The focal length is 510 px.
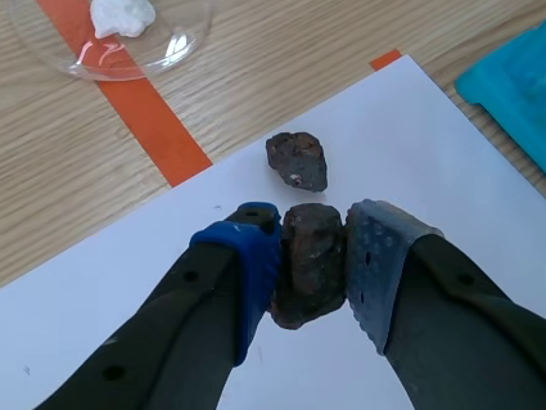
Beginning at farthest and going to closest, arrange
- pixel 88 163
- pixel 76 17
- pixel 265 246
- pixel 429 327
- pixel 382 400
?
pixel 76 17
pixel 88 163
pixel 382 400
pixel 265 246
pixel 429 327

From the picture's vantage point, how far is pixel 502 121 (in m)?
0.24

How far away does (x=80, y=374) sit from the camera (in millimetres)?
77

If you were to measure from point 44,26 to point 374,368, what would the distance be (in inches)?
7.95

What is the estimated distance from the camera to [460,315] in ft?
0.32

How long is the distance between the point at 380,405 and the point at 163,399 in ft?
0.40

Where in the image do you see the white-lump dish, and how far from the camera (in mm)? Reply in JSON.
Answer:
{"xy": [162, 36], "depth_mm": 235}

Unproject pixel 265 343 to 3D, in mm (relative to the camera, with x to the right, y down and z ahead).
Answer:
(-3, 51, 183)

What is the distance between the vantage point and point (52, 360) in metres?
0.17

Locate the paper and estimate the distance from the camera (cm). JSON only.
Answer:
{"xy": [21, 357], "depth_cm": 16.6}

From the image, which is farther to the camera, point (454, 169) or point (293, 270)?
point (454, 169)

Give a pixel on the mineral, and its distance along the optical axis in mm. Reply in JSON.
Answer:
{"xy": [311, 283], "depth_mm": 145}

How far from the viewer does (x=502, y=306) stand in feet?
0.30

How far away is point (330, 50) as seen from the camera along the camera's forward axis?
24.9cm

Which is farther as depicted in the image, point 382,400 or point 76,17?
point 76,17

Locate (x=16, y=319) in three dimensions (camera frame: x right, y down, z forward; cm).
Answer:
(-8.9, 4.0, 17.1)

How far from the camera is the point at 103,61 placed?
22.3 centimetres

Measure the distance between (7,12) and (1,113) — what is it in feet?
0.18

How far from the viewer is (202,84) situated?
228 mm
